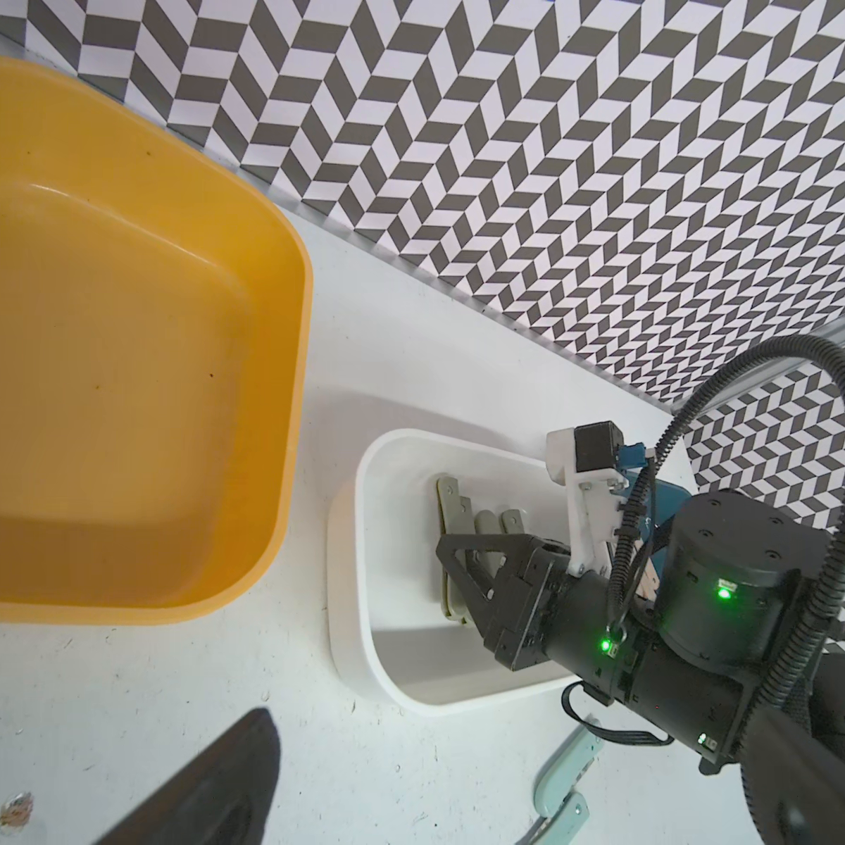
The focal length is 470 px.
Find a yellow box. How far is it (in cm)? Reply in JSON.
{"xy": [32, 329], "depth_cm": 24.6}
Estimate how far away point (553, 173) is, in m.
0.450
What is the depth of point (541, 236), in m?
0.511
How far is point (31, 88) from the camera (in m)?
0.229
